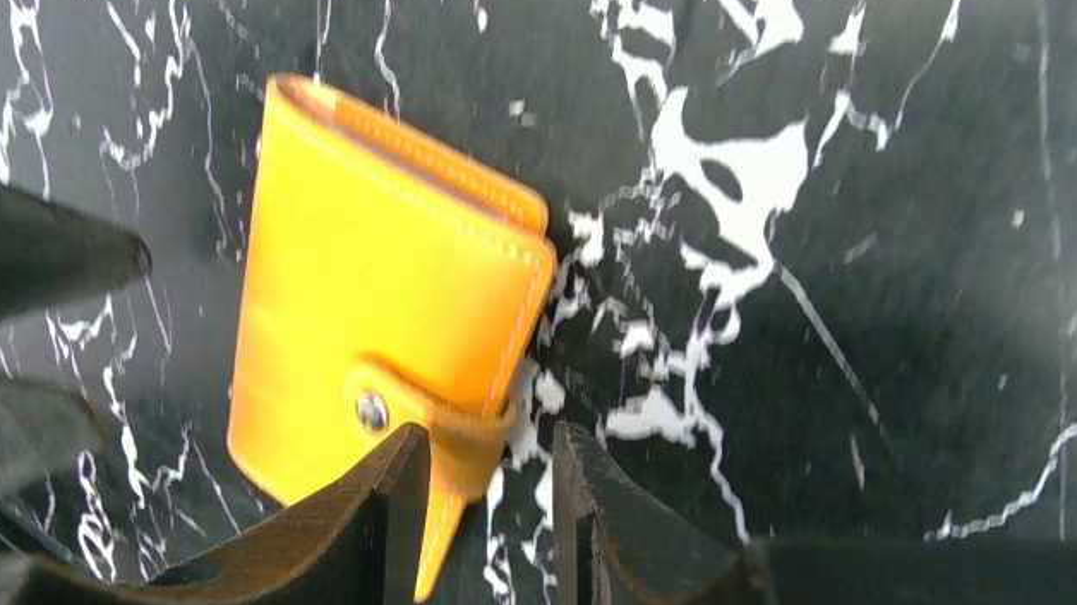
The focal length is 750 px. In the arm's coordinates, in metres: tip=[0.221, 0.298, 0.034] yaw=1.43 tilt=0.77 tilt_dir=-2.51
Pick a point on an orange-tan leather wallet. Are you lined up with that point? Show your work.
Orange-tan leather wallet: pixel (398, 257)
Spot straight below the gripper: (513, 421)
Gap right in the picture ≈ -0.022 m
Gap up in the picture ≈ 0.034 m
Picture right, in the arm's axes = (cos(yaw), sin(yaw)) = (cos(1.43), sin(1.43)) = (0.140, 0.990)
Picture up, in the arm's axes = (-sin(yaw), cos(yaw)) = (-0.990, 0.140)
Move = gap right × picture right + gap up × picture up = -0.022 × (0.140, 0.990) + 0.034 × (-0.990, 0.140) = (-0.037, -0.017) m
Target = tip + move = (0.221, 0.298) + (-0.037, -0.017) = (0.184, 0.281) m
Distance to move = √((-0.037)² + (-0.017)²) = 0.041 m
Lined up (within 0.02 m)? 0.041 ≥ 0.02, so no
